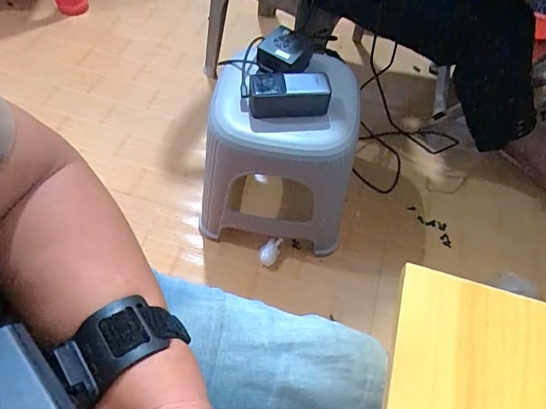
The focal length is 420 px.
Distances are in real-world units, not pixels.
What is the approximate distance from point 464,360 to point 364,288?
55.2 cm

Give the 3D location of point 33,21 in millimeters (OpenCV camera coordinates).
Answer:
(-740, -565, 1298)

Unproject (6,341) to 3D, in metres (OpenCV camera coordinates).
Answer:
(-0.133, 0.068, 0.211)

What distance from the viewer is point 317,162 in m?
0.722

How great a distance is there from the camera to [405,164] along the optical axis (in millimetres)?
1027

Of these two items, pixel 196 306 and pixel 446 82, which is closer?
pixel 196 306

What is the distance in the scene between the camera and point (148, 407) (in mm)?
198

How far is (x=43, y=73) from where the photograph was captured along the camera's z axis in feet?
4.354

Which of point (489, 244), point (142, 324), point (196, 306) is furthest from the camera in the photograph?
point (489, 244)

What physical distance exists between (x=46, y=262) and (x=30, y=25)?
138.4cm

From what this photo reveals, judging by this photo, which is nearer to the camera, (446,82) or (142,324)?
(142,324)

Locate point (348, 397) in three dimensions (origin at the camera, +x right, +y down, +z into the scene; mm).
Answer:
(68, 173, 377)

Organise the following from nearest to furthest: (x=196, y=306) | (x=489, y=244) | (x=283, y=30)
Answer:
(x=196, y=306) < (x=283, y=30) < (x=489, y=244)

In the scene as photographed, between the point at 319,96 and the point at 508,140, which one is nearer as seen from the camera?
the point at 319,96

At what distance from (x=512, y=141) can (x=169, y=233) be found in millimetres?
793

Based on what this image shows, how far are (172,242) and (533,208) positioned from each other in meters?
0.814

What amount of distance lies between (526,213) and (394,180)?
30.3cm

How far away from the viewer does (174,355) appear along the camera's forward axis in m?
0.221

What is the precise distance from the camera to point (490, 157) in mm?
986

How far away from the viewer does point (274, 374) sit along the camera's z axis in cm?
36.6

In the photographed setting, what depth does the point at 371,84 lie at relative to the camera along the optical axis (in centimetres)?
91.4

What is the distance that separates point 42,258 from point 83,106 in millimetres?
1020

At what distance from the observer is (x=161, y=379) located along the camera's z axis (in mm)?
205
